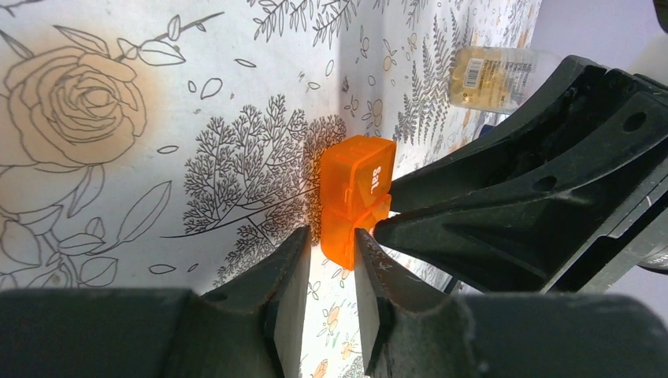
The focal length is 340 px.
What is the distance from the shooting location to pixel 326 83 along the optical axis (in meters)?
0.145

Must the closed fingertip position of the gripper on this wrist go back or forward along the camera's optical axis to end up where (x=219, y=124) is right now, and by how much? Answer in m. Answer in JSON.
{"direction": "back", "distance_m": 0.043}

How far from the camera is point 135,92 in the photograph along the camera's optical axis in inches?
3.27

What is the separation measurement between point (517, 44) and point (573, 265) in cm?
45.2

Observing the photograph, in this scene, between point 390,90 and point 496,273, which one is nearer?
point 496,273

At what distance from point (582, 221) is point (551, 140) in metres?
0.046

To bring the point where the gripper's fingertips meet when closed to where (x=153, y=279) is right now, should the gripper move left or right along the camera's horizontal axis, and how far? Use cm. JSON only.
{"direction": "left", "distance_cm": 5.3}

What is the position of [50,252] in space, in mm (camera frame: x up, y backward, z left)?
(-14, -78, 66)

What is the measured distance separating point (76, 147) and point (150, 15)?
0.036 metres

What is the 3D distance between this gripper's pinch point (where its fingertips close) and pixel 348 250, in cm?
1.4

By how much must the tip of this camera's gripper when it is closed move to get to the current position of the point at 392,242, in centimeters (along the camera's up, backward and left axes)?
(-0.6, -1.9, -3.0)

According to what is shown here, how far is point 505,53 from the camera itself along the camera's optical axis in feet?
0.858

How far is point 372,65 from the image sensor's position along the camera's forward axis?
172 mm

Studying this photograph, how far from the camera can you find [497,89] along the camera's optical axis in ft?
0.863

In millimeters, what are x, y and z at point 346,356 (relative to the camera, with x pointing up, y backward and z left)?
(-127, -262, -8)

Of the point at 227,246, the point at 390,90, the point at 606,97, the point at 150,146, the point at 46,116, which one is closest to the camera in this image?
the point at 46,116

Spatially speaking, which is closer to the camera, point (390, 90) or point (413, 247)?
point (413, 247)

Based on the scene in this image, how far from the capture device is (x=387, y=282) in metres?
0.085

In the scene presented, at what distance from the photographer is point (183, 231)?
0.350 feet

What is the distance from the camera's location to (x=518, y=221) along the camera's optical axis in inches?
5.94

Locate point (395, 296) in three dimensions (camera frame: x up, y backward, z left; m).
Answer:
(-0.023, -0.075, -0.013)

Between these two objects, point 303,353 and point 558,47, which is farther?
point 558,47

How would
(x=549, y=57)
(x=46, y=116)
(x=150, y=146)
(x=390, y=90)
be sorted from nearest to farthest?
(x=46, y=116)
(x=150, y=146)
(x=390, y=90)
(x=549, y=57)

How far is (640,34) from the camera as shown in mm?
530

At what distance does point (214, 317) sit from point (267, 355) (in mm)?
25

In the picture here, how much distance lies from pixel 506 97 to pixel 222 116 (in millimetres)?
237

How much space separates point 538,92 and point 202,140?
16.0 centimetres
